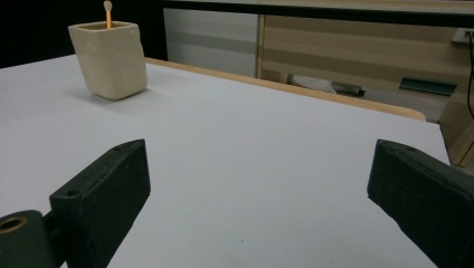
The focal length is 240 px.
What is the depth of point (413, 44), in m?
1.111
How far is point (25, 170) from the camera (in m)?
0.241
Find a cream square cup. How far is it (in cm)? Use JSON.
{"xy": [107, 47], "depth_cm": 34.4}
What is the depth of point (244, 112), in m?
0.362
